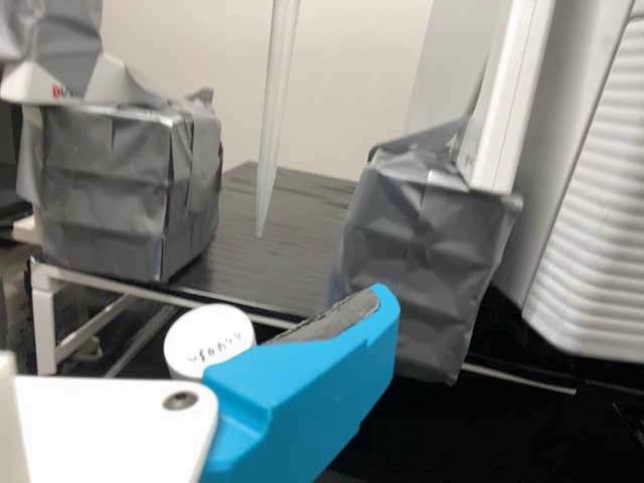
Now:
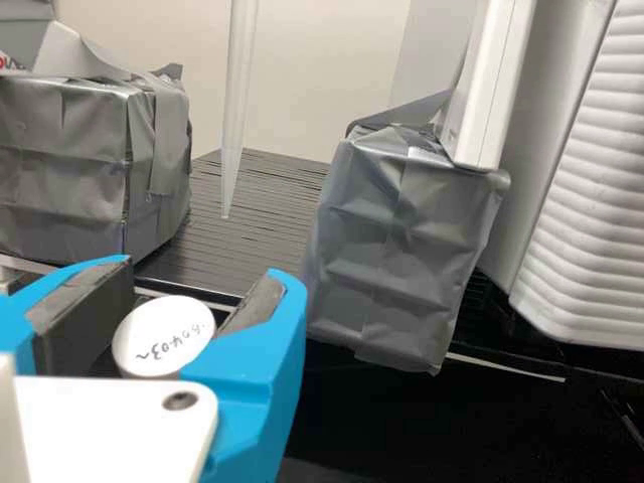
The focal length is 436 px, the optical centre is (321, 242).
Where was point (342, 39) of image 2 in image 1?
[360, 60]
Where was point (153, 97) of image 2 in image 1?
[191, 122]
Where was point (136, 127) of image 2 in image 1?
[177, 151]
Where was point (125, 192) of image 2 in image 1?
[166, 210]
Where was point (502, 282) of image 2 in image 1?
[516, 297]
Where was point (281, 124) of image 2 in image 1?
[299, 141]
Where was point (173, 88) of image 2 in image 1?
[205, 112]
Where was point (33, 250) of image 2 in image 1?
[79, 261]
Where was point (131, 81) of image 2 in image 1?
[168, 105]
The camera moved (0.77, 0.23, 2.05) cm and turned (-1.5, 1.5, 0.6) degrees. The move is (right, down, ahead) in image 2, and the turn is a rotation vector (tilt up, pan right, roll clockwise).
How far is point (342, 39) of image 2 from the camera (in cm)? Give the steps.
Match in image 1: (360, 60)
Lens distortion: small
With the camera's turn undone = (360, 60) rotated by (1.5, -1.5, -0.6) degrees = (347, 46)
Shift in y = 46 - 39 = 7 px, too small to triangulate
Depth by eye ≈ 70.9 cm
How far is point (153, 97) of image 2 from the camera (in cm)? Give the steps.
Match in image 1: (191, 122)
Lens distortion: small
With the camera's turn undone = (191, 122) rotated by (1.5, -1.5, -0.6) degrees = (176, 110)
Shift in x = 176 - 153 = 23 px
Pixels from centre = 176 - 321 = -145 px
Depth = (focal length * move right - pixels from centre * move ahead) / shift = (436 * 0.77 - (-145) * 2.05) / 23 = (335.72 - (-297.25)) / 23 = 632.97 / 23 = 27.5 cm
